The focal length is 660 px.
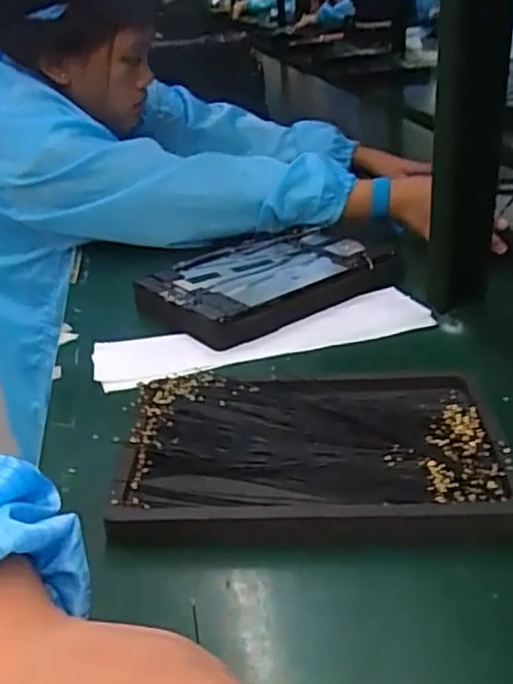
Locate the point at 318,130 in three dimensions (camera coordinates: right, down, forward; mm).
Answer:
(87, -298, 944)

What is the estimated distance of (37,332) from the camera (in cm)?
95.8

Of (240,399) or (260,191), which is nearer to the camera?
(240,399)

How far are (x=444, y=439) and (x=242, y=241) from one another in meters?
0.414

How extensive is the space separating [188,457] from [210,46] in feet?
3.082

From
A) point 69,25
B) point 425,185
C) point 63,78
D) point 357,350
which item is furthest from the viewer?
point 63,78

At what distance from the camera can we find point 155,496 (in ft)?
1.359

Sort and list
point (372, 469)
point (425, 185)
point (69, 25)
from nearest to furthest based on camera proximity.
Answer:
point (372, 469) < point (425, 185) < point (69, 25)

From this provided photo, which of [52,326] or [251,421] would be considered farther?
[52,326]

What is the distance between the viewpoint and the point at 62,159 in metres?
0.771

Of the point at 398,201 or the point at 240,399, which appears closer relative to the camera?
the point at 240,399

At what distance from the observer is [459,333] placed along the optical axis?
57.2 centimetres

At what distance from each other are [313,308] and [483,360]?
0.175 metres

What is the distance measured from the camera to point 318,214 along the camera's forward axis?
0.775 m

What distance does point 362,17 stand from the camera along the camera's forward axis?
204.5 cm

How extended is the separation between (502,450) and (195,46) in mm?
991

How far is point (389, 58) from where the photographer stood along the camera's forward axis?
1909 millimetres

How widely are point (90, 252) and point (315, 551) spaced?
59.4cm

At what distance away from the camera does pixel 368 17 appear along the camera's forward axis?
6.583 feet

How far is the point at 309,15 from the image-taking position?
2.674m

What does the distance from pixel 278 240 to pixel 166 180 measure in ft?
0.492

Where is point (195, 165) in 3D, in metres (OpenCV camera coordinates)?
(-0.072, -0.208, 0.793)

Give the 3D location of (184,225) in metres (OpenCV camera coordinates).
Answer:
(-0.087, -0.142, 0.808)
